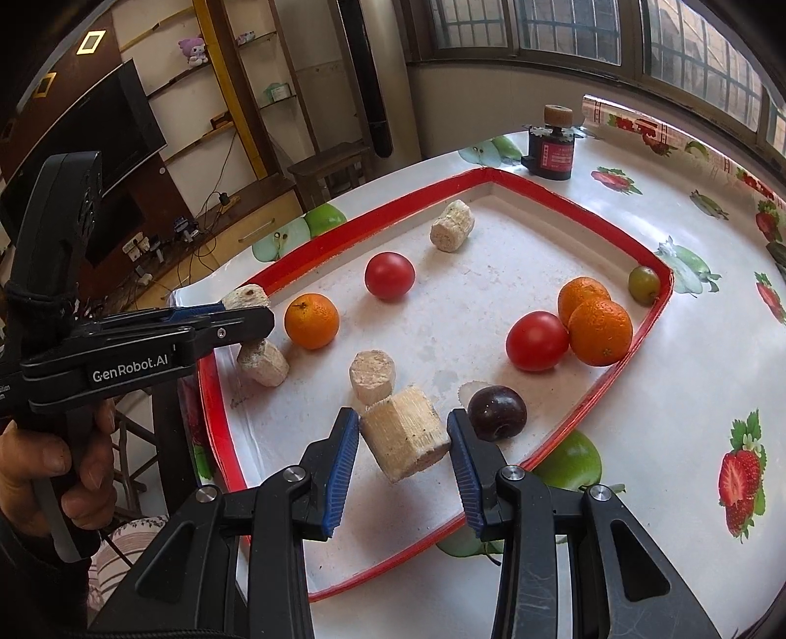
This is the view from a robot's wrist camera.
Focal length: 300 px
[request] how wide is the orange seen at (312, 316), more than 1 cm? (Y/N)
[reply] Y
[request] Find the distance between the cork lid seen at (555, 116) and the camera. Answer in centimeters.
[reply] 23 cm
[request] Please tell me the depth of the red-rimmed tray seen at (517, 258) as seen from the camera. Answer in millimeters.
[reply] 212 mm
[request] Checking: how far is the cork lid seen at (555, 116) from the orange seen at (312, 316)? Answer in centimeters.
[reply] 33 cm
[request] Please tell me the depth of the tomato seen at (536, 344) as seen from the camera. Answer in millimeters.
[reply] 141 mm
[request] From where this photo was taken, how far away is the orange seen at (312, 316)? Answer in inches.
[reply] 7 in
